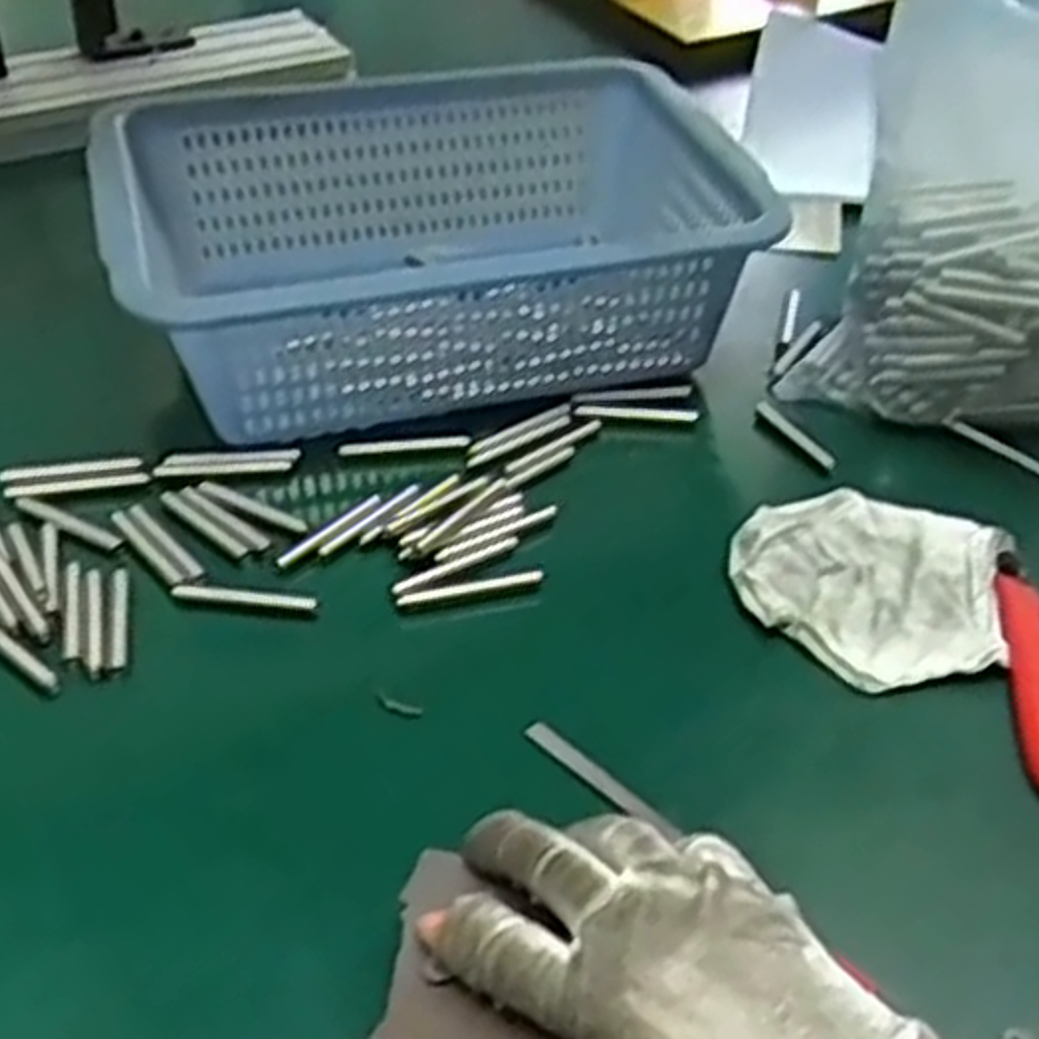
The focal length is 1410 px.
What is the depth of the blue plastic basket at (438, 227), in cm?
70.8
